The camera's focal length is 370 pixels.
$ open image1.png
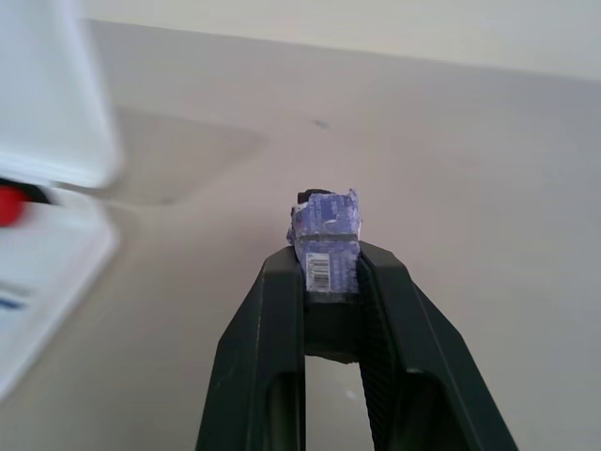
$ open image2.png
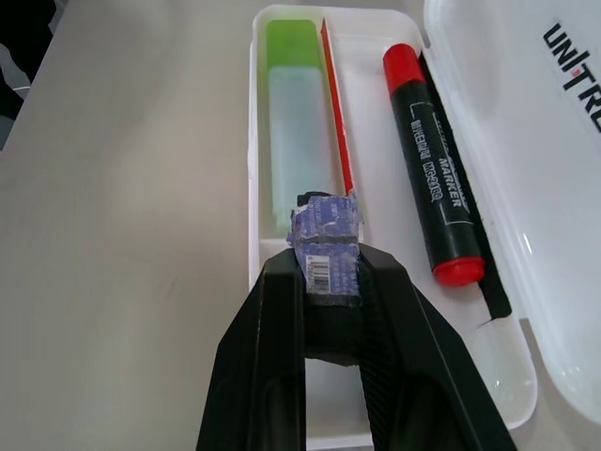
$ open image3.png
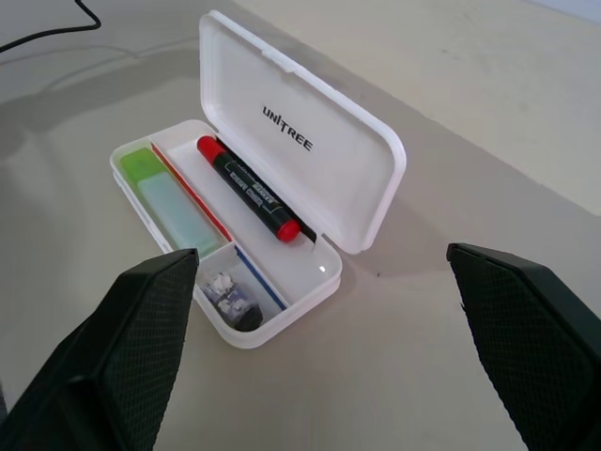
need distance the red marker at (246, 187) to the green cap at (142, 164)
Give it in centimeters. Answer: 8.6 centimetres
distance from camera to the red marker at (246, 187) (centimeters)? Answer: 27.5 centimetres
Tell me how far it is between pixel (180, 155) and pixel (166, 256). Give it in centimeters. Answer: 24.2 centimetres
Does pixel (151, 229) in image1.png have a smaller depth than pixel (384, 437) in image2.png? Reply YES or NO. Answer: NO
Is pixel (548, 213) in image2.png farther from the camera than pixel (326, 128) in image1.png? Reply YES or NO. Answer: NO
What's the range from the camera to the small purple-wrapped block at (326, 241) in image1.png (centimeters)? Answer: 8.2 centimetres
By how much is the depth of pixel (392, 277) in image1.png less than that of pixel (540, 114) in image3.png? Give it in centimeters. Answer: 31.3 centimetres
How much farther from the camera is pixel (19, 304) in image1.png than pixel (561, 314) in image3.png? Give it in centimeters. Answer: 7.4 centimetres
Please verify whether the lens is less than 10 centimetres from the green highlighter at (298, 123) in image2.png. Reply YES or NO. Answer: NO
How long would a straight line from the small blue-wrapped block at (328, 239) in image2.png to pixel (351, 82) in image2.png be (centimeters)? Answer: 13.1 centimetres
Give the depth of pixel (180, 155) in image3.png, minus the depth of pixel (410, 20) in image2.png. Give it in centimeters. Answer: 12.2 centimetres
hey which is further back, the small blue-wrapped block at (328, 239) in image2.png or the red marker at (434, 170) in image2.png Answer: The red marker
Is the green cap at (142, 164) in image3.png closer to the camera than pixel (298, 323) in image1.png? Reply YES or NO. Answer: NO
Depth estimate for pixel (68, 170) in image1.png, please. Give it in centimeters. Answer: 16.3 centimetres
